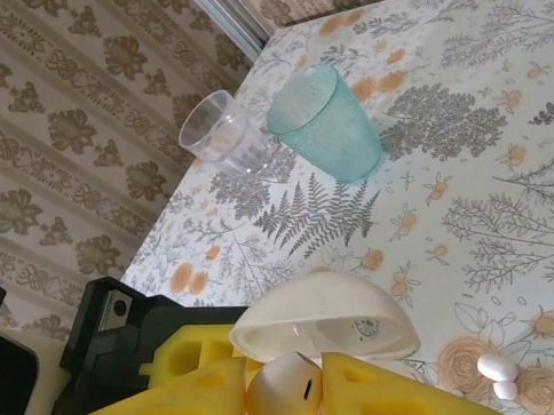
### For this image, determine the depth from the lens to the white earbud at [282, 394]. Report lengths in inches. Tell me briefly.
It's roughly 3.3 inches from the lens.

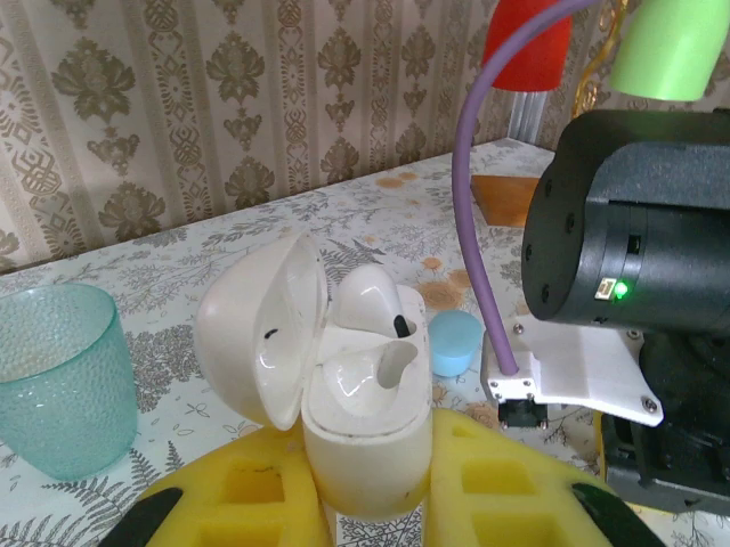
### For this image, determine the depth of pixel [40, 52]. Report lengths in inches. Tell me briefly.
It's roughly 15.0 inches from the lens.

